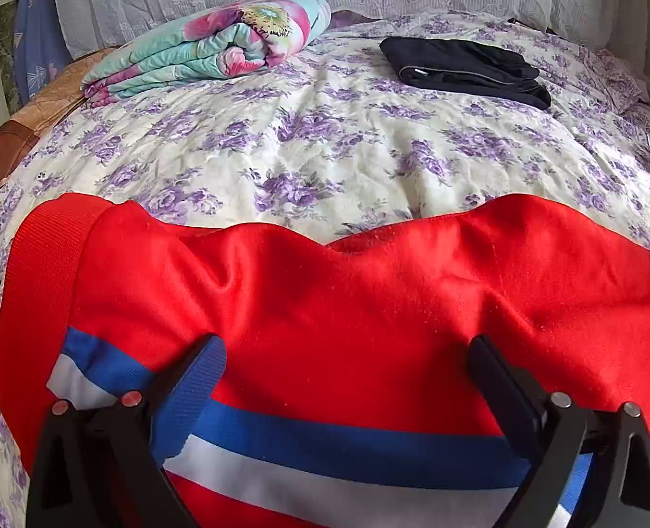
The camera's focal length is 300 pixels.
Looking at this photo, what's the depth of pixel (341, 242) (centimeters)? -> 13.4 cm or so.
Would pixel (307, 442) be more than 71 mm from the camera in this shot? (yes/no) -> yes
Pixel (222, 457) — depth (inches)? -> About 3.5 in from the camera.
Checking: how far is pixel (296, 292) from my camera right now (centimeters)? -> Maybe 11.6 cm.
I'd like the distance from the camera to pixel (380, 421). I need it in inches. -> It's 3.7 in away.
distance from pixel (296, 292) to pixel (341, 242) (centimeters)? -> The distance is about 3.4 cm.
